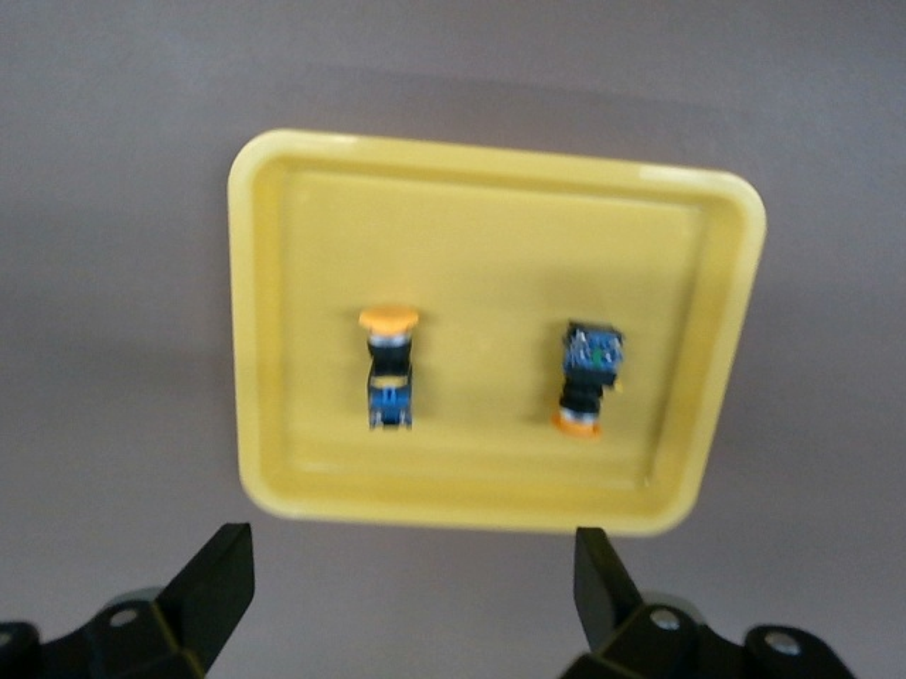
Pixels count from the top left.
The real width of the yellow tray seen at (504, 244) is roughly 0.332 m.
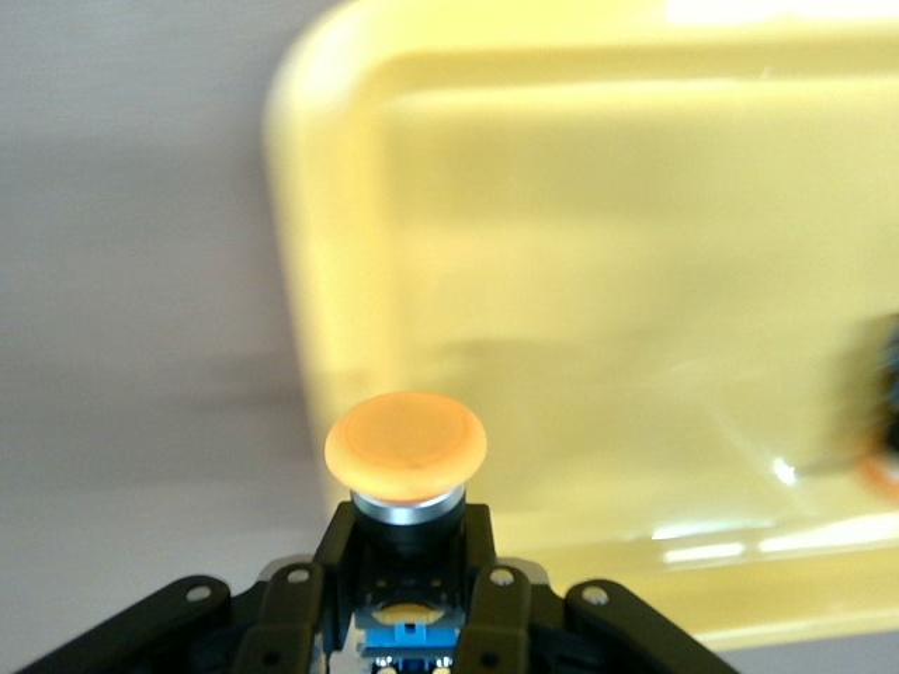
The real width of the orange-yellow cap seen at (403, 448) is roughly 0.038 m.
